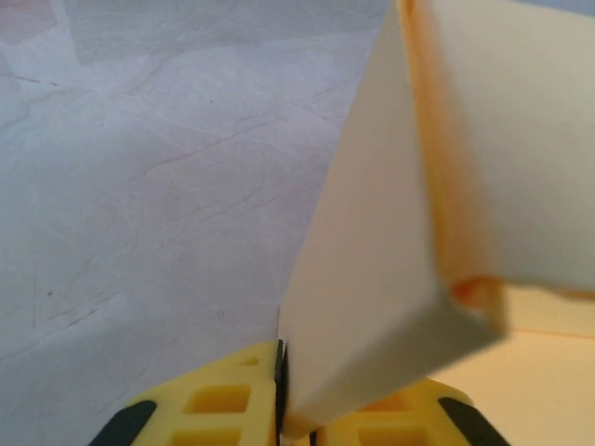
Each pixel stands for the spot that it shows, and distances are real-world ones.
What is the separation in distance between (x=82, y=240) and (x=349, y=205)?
0.10m

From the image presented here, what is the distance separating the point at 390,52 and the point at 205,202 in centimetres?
9.8

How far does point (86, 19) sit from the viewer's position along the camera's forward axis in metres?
0.19

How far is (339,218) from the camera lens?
0.07 m

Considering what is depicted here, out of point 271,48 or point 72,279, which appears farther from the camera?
point 271,48

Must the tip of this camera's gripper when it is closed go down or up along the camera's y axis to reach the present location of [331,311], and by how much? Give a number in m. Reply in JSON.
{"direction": "up", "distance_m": 0.021}

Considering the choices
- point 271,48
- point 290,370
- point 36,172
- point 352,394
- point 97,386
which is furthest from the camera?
point 271,48

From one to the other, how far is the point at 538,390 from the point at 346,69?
169 millimetres

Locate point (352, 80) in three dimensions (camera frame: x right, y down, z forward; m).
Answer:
(0.032, -0.077, 0.194)

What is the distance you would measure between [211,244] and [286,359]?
0.189 ft

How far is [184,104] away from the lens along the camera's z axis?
165mm

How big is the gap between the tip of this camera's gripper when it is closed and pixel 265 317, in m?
0.03

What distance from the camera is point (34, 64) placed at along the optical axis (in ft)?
0.54

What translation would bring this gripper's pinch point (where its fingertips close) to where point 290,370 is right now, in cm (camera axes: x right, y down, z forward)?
(-0.1, -0.3, -1.2)

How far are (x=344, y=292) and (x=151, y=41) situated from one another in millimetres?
184

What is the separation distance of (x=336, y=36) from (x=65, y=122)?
15.1 cm

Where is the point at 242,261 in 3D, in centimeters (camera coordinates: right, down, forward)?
(-1.8, 1.3, 12.9)

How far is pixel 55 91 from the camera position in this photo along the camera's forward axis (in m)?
0.16

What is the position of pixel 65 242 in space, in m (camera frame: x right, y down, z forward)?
(-0.077, 0.006, 0.123)

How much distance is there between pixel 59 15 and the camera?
18.4cm

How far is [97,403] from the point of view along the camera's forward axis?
10.0 cm

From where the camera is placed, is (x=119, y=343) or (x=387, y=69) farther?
(x=119, y=343)

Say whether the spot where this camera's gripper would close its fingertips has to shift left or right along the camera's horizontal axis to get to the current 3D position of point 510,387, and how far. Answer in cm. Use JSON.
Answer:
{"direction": "right", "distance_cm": 7.1}

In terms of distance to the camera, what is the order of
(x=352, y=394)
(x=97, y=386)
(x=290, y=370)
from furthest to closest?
(x=97, y=386) > (x=290, y=370) > (x=352, y=394)

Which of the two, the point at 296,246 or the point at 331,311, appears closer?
the point at 331,311

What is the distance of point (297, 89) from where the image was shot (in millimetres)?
183

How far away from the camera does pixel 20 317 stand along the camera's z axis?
109 mm
